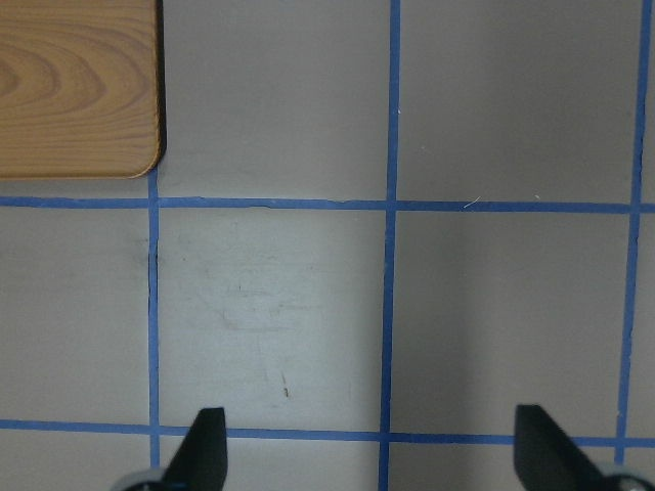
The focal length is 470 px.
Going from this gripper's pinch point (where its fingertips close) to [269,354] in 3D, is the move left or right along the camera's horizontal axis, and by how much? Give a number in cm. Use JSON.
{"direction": "left", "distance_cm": 7.6}

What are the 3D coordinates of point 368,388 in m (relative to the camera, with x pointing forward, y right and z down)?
(0.487, 0.038, 0.148)

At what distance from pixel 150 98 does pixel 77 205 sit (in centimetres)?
13.3

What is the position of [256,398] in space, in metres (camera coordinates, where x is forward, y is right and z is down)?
(0.492, -0.079, 0.160)

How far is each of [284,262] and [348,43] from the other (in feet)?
0.743

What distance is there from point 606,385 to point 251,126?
0.445 m

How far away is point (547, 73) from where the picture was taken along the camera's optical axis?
0.462 metres

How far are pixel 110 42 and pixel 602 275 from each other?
0.544 m

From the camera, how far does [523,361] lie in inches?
18.92

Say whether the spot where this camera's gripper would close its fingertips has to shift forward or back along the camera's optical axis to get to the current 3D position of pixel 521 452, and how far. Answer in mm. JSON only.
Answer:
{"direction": "back", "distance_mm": 19}

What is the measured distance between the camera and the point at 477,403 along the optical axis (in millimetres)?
485

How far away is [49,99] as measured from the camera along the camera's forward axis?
0.476 m

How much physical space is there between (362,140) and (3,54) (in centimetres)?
37.3

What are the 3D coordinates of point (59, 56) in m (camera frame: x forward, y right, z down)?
(0.473, -0.273, -0.189)

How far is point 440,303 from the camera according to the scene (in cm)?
48.0

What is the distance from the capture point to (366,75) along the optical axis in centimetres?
46.8

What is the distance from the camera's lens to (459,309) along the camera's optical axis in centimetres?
47.9

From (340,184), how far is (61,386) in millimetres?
360

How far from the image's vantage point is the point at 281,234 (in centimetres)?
48.0

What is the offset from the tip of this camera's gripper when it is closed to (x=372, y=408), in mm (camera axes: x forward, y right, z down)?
(328, 29, 111)

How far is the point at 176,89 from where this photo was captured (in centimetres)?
47.4

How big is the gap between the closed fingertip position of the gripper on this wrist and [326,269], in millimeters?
323
